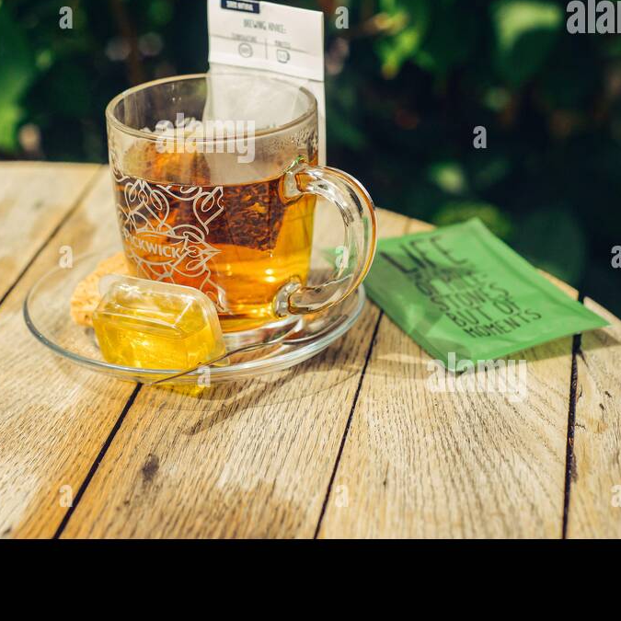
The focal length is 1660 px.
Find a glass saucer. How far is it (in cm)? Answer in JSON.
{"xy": [249, 365], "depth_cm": 63.2}
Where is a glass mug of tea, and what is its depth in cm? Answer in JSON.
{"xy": [233, 194], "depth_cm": 63.4}
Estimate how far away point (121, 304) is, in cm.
63.8
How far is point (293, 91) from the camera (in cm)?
66.2
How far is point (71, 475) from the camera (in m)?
0.588
